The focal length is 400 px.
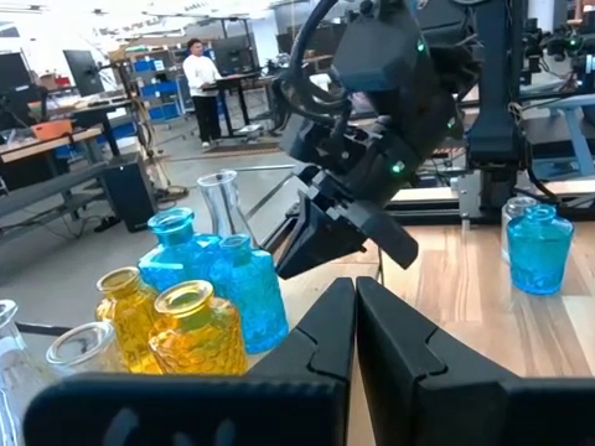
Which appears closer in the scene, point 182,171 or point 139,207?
point 139,207

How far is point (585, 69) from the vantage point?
1.354 metres

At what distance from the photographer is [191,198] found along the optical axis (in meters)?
3.841

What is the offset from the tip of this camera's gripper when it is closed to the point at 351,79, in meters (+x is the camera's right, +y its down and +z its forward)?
(0.021, -0.119, 0.168)

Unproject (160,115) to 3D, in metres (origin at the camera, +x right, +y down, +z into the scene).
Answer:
(-1.833, -1.440, 5.513)

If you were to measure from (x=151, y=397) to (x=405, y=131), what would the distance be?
0.314 meters

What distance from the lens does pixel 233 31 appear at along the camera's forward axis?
16.011ft

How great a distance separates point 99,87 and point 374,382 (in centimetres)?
462.2

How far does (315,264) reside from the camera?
14.01 inches

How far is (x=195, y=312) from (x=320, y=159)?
151 millimetres

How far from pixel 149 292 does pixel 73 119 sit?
391.1 centimetres

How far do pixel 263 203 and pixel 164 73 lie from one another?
2670 millimetres

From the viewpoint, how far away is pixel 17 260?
10.840 feet

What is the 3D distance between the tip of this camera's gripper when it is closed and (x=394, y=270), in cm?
47.5

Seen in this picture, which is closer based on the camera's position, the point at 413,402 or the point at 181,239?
the point at 413,402

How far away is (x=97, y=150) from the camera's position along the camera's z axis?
12.375 feet

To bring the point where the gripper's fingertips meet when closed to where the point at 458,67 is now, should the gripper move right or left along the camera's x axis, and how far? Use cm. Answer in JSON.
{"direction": "right", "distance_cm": 11.2}

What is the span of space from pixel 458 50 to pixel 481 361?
1.012ft

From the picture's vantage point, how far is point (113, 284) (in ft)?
1.109

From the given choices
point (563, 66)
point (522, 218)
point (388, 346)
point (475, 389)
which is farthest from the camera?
point (563, 66)

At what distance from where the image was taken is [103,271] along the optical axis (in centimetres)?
282.3

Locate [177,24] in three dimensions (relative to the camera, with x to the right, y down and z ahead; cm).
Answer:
(-137.0, -228.8, 470.1)

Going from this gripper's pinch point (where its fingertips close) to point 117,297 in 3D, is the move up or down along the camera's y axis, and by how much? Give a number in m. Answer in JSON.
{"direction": "down", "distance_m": 0.040}

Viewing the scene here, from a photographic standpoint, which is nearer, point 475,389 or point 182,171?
point 475,389

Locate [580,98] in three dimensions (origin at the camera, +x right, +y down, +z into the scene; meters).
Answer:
(1.216, -0.536, 1.646)

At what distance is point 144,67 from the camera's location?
5.193m

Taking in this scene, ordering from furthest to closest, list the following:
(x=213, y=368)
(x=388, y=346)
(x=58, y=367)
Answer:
1. (x=213, y=368)
2. (x=58, y=367)
3. (x=388, y=346)
